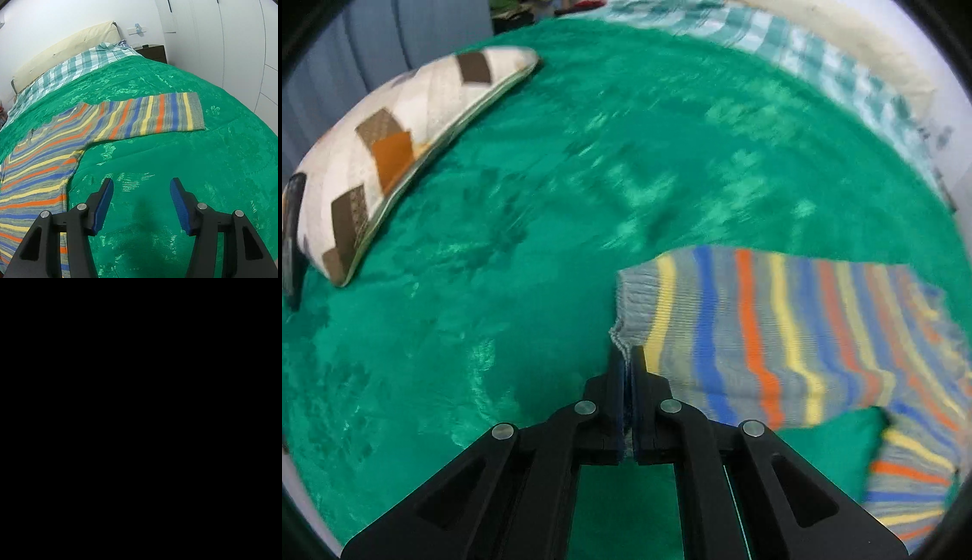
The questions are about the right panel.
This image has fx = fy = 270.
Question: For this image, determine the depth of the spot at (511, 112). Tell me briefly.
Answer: Around 21 centimeters.

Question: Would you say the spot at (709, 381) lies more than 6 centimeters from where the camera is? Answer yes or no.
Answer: Yes.

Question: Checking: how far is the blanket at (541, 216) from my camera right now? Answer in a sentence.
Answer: It's 15 centimeters away.

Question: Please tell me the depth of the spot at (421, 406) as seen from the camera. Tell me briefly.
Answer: Maybe 10 centimeters.

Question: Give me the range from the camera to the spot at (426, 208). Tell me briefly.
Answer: Estimated at 15 centimeters.

